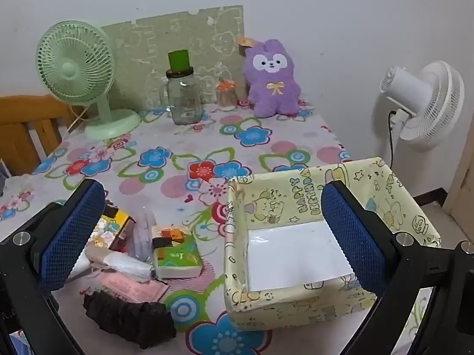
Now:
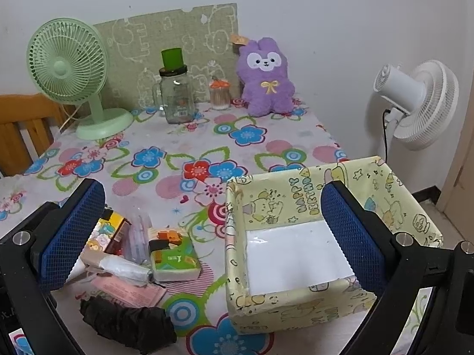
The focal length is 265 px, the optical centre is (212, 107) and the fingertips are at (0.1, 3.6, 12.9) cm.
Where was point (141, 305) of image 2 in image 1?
[142, 300]
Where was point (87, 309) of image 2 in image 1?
[90, 303]
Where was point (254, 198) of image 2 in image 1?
[256, 197]
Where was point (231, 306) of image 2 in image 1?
[227, 301]
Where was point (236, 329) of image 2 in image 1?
[234, 326]
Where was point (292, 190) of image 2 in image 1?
[293, 190]
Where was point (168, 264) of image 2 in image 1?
[170, 261]
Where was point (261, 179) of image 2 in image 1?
[263, 179]
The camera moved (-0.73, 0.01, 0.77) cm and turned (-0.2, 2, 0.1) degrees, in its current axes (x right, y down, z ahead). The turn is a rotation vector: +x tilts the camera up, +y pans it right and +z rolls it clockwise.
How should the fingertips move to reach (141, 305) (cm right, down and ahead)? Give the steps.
In image 1: (142, 300)
Lens distortion: too large to triangulate
Depth by eye: about 22.5 cm
Right of the camera: about -7.9 cm
Down from the camera: about 22.0 cm
From the fingertips = (right, down, depth) - fingertips = (-7.9, 22.0, 22.5) - (0.1, 3.6, 12.9) = (-8.0, 18.4, 9.6) cm
Between the fingers? no
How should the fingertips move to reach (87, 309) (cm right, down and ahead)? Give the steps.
In image 1: (90, 303)
Lens distortion: too large to triangulate
Depth by eye: about 19.3 cm
Right of the camera: about -13.1 cm
Down from the camera: about 21.2 cm
From the fingertips = (right, down, depth) - fingertips = (-13.1, 21.2, 19.3) - (0.1, 3.6, 12.9) = (-13.2, 17.6, 6.4) cm
Between the fingers? no
